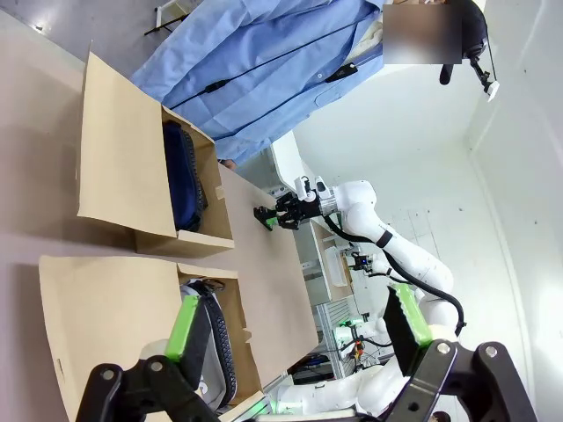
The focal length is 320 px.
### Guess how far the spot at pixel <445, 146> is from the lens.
10.9 feet

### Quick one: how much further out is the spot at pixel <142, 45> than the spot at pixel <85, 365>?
5.2 feet

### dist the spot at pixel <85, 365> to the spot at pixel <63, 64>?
1.5 feet

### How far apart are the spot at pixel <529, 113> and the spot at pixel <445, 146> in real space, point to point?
4.7 feet

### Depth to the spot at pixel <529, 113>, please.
6.3 feet

